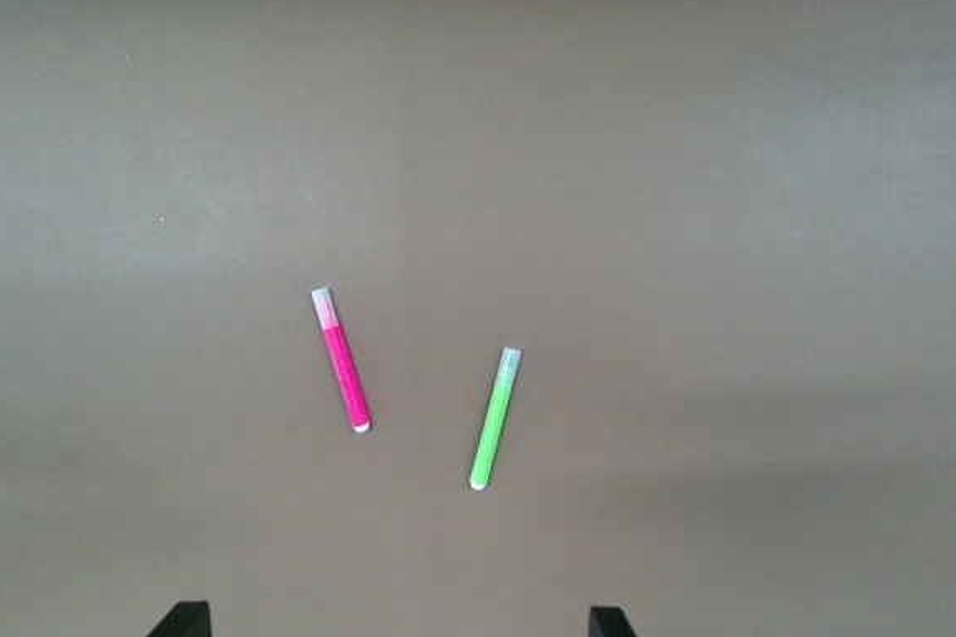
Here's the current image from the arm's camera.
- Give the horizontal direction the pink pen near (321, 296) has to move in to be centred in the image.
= right
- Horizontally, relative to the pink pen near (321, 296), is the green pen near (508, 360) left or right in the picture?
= right
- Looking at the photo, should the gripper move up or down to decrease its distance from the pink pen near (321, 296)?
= up
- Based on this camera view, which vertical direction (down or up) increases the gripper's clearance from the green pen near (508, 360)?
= down
